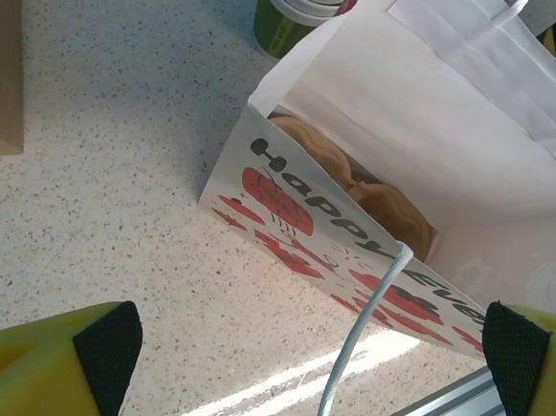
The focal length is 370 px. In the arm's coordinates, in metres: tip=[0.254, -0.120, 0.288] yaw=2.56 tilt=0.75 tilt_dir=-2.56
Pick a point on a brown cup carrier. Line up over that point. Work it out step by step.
Brown cup carrier: at (381, 201)
Spot straight below the gripper: (211, 277)
Offset right in the picture ≈ 0.153 m
Offset up in the picture ≈ 0.073 m
Picture right, in the arm's axes = (cos(yaw), sin(yaw)) = (cos(2.56), sin(2.56)) = (-0.836, 0.549)
Picture up, in the arm's axes = (-sin(yaw), cos(yaw)) = (-0.549, -0.836)
Move = offset right · picture right + offset up · picture up = 0.153 · (-0.836, 0.549) + 0.073 · (-0.549, -0.836) = (-0.168, 0.023) m
Goal = tip + move = (0.254, -0.120) + (-0.168, 0.023) = (0.086, -0.097) m
Length of the move = √((-0.168)² + 0.023²) = 0.170 m
Lined up before moving (within 0.02 m)? 0.170 ≥ 0.02, so no
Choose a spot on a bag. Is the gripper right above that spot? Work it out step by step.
Bag: at (443, 99)
Spot straight below the gripper: (211, 277)
Offset right in the picture ≈ 0.117 m
Offset up in the picture ≈ 0.113 m
Picture right, in the arm's axes = (cos(yaw), sin(yaw)) = (cos(2.56), sin(2.56)) = (-0.836, 0.549)
Picture up, in the arm's axes = (-sin(yaw), cos(yaw)) = (-0.549, -0.836)
Move = offset right · picture right + offset up · picture up = 0.117 · (-0.836, 0.549) + 0.113 · (-0.549, -0.836) = (-0.160, -0.030) m
Goal = tip + move = (0.254, -0.120) + (-0.160, -0.030) = (0.094, -0.150) m
Length of the move = √((-0.160)² + (-0.030)²) = 0.163 m
Lined up (within 0.02 m)? 0.163 ≥ 0.02, so no
